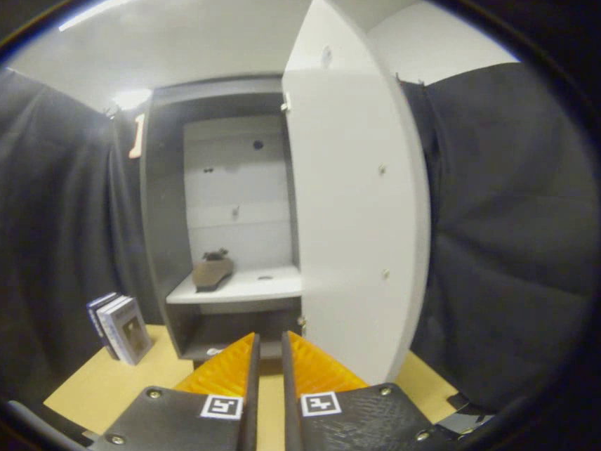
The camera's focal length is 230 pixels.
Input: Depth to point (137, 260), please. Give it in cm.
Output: 82.5 centimetres
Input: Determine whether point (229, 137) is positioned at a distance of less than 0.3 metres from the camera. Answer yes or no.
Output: No
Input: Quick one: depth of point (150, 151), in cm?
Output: 42.0 centimetres
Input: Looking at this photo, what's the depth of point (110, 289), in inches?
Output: 28.8 inches
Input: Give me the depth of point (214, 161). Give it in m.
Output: 0.733 metres
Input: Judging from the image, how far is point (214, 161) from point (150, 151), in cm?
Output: 32.0 centimetres
